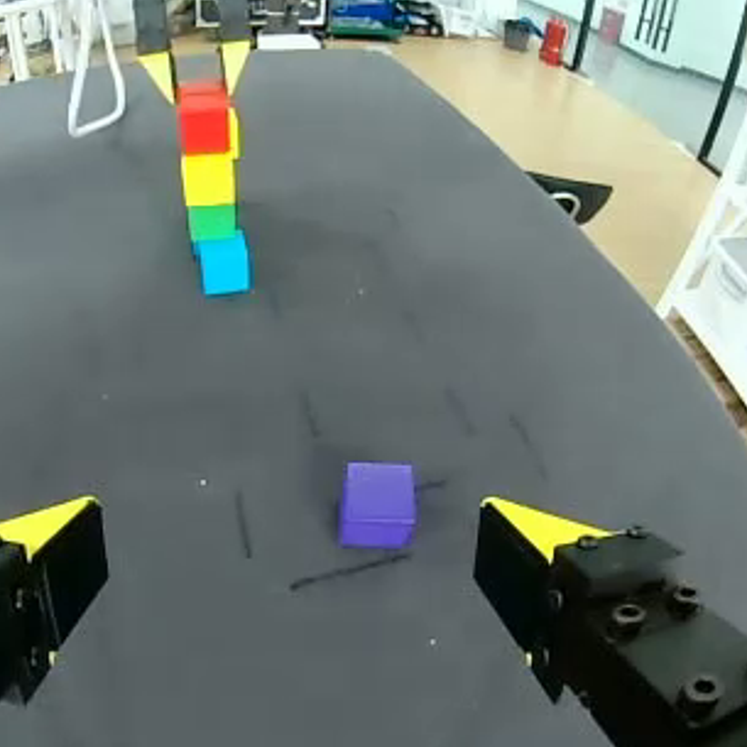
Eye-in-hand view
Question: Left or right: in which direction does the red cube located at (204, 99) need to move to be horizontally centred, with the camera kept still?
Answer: right

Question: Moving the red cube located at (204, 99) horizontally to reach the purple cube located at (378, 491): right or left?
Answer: right

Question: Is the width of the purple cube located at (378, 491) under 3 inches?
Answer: yes

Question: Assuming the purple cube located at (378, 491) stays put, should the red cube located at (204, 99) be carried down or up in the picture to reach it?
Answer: down

